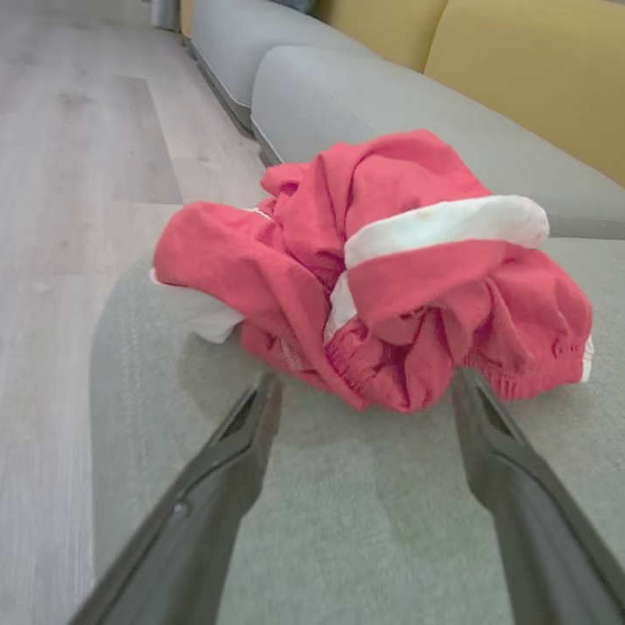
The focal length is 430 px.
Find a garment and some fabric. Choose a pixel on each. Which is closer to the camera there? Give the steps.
Garment: at (388, 280), depth ≈ 17.9 cm
Fabric: at (326, 92), depth ≈ 100.2 cm
Comparison: 17.9 < 100.2
Closer: garment
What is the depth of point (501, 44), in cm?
126.9
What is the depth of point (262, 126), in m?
1.36
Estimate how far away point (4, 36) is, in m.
2.01
